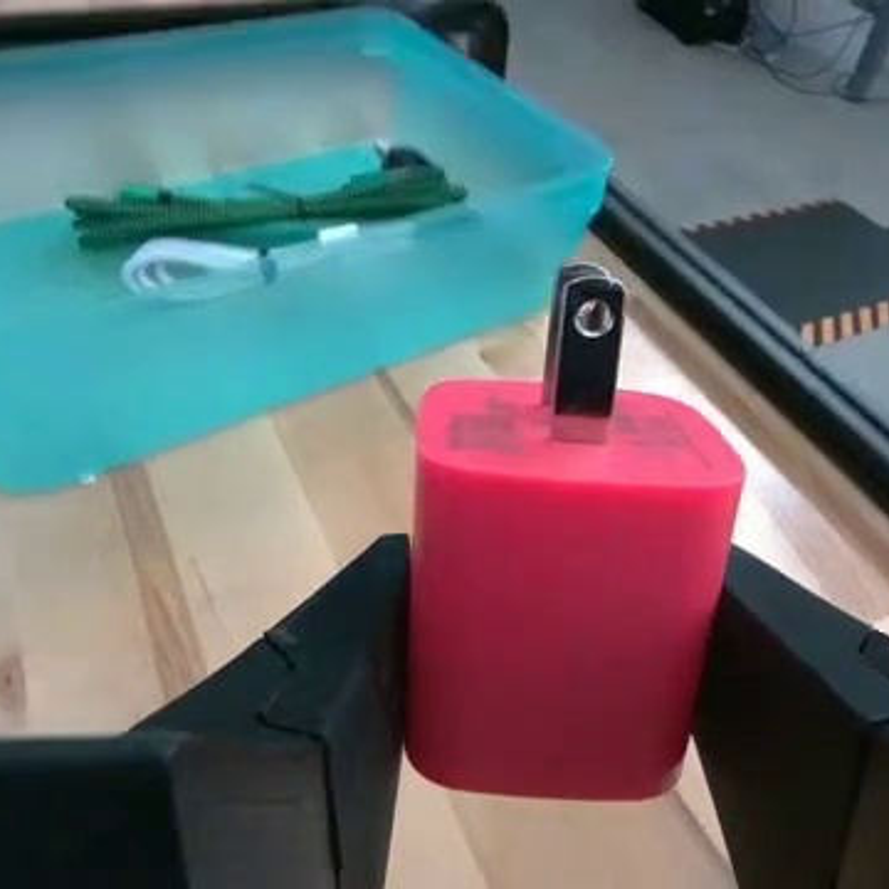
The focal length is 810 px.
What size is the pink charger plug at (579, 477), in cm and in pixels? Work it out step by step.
Physical size ≈ 6.3 cm
Edge pixels: (566, 799), (588, 264)
Size in the image = √((588 − 566)² + (799 − 264)²) = 535 px
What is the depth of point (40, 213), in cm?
36.0
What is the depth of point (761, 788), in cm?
8.3
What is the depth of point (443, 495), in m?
0.082
